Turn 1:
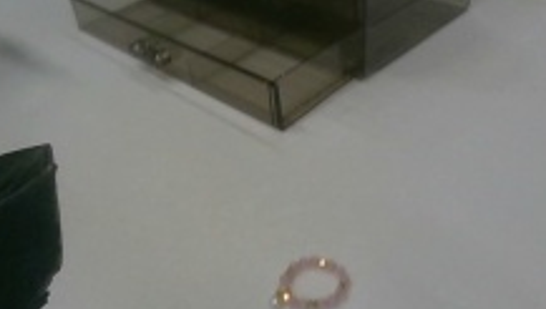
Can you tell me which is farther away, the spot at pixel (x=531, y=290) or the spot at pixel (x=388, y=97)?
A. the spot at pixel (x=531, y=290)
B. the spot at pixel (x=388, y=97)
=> B. the spot at pixel (x=388, y=97)
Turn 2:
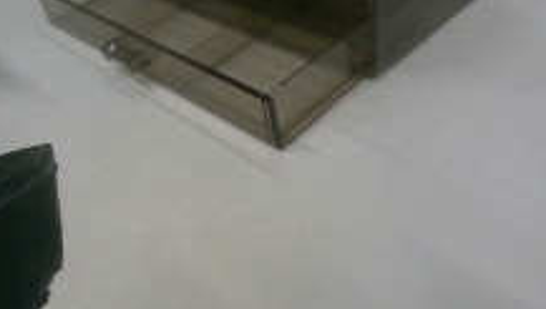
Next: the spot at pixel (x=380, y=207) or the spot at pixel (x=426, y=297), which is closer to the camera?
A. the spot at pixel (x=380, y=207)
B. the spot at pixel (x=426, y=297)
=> B. the spot at pixel (x=426, y=297)
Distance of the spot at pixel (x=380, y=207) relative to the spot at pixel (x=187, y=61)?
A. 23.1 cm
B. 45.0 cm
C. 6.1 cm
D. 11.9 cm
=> D. 11.9 cm
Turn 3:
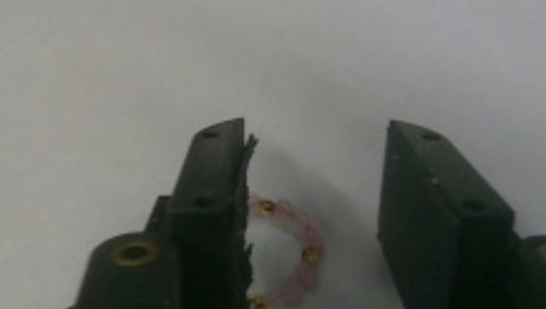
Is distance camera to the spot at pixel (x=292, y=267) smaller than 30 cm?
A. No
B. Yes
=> B. Yes
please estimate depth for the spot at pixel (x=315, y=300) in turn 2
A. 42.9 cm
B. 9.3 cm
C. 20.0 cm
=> C. 20.0 cm
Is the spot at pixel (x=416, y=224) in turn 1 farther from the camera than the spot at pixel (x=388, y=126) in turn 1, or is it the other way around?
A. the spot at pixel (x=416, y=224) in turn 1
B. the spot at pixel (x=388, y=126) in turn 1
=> B. the spot at pixel (x=388, y=126) in turn 1
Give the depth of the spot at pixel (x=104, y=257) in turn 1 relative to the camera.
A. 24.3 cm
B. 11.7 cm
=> A. 24.3 cm
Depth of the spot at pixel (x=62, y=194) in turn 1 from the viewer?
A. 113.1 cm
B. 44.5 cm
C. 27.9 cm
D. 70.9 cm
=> C. 27.9 cm
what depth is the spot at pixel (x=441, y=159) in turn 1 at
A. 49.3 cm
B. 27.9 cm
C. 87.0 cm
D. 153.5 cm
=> B. 27.9 cm
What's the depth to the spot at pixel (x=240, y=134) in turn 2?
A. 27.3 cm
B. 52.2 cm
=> A. 27.3 cm
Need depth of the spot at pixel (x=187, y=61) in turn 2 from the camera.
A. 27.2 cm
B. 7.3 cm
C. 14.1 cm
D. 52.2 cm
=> A. 27.2 cm
